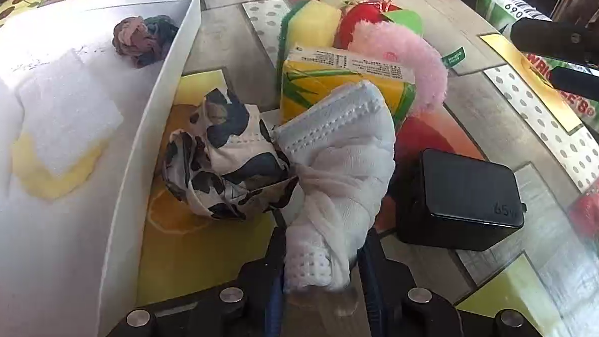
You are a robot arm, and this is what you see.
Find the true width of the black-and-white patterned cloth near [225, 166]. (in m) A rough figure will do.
0.05 m
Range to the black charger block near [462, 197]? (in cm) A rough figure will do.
14 cm
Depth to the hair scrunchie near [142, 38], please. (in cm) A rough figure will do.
19 cm
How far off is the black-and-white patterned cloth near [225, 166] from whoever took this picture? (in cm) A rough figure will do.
12 cm
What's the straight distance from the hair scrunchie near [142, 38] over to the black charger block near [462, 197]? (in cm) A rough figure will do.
23 cm
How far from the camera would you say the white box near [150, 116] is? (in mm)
144 mm
